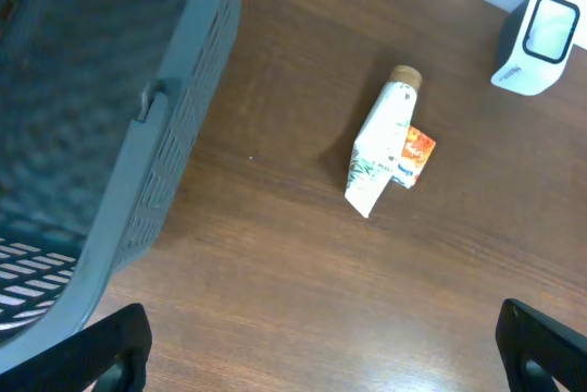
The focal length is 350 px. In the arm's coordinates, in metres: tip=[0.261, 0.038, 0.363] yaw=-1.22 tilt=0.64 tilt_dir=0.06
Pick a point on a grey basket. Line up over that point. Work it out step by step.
Grey basket: pixel (97, 164)
Where the gripper would land: (264, 266)
Offset right in the image ~ -0.208 m
Offset up in the image ~ 0.123 m
Image right, in the arm's axes = (cos(yaw), sin(yaw)) = (cos(-1.22), sin(-1.22)) = (0.344, -0.939)
Image up, in the arm's axes = (-sin(yaw), cos(yaw)) = (0.939, 0.344)
Move = offset right * image right + offset up * image up = -0.208 * (0.344, -0.939) + 0.123 * (0.939, 0.344) = (0.044, 0.238) m
New position = tip + move = (0.261, 0.038) + (0.044, 0.238) = (0.305, 0.276) m
Distance to move = sqrt(0.044**2 + 0.238**2) = 0.242 m
Lined up before moving (within 0.02 m)? 0.242 >= 0.02, so no
